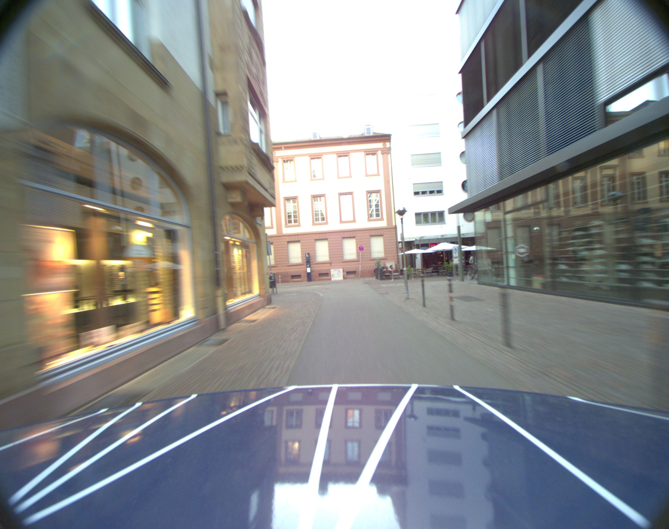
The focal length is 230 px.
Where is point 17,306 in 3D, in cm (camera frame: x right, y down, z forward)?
(-311, 39, 230)

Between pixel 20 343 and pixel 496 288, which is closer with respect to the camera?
pixel 20 343

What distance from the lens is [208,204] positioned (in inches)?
223

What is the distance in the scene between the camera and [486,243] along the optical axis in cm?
2273

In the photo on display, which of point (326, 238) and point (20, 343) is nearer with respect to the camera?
point (20, 343)

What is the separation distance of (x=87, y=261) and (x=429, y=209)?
23.8 m

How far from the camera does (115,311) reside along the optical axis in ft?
30.3

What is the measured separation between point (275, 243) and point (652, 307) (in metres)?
22.3

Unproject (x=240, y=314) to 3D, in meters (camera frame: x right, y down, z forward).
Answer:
(-2.91, 1.43, 7.18)

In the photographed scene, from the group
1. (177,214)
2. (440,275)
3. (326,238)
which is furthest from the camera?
(326,238)

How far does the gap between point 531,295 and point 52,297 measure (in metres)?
12.0

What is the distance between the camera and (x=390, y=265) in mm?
22538

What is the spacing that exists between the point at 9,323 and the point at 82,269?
57.7 inches

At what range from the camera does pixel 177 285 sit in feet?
17.0

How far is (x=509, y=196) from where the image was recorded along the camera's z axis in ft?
30.2

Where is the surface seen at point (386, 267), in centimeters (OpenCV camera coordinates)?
(423, 2, 1956)

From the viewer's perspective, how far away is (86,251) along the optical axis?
3410 mm

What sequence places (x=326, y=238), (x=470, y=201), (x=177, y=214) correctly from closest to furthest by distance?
1. (x=177, y=214)
2. (x=470, y=201)
3. (x=326, y=238)

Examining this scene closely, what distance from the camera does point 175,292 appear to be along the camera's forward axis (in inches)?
203

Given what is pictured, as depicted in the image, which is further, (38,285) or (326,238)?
(326,238)

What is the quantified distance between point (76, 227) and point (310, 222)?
20.1m

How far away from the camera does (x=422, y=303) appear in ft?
29.6

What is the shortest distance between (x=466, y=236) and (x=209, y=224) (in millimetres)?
23289
